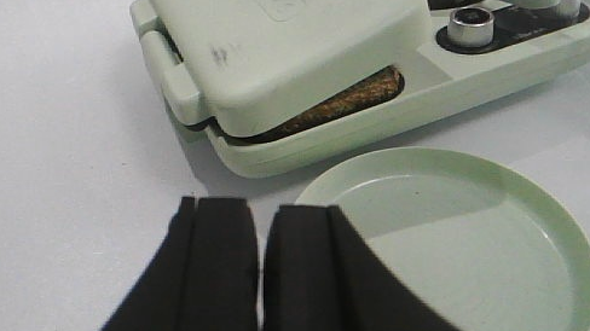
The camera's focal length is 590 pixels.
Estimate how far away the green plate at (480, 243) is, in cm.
35.6
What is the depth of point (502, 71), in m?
0.445
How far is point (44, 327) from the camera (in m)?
0.368
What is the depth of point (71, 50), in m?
0.649
